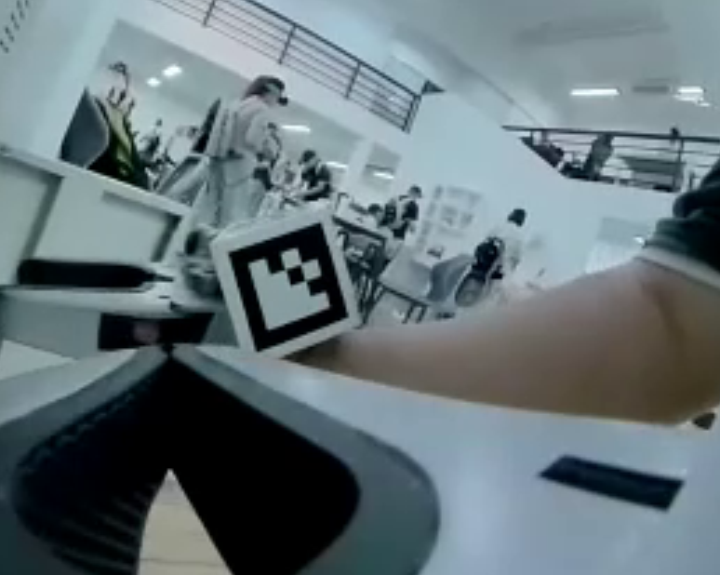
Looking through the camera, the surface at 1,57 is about 7.9in away.
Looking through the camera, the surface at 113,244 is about 15.6in away.
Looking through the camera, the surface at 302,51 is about 240.2in away.
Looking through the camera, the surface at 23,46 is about 10.1in away.
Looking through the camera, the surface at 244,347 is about 8.1in away.
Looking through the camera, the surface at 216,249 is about 7.6in away.
